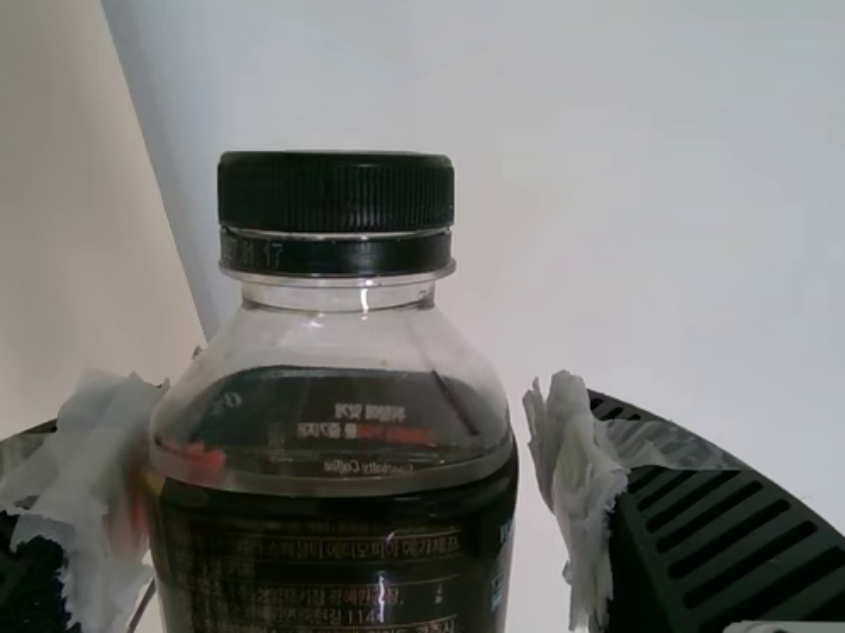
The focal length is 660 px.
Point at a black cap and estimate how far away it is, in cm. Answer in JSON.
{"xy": [289, 196], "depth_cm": 9.2}
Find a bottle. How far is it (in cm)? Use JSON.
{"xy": [335, 459], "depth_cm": 9.1}
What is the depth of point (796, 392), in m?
0.510
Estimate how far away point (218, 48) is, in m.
0.429
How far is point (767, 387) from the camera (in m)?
0.512
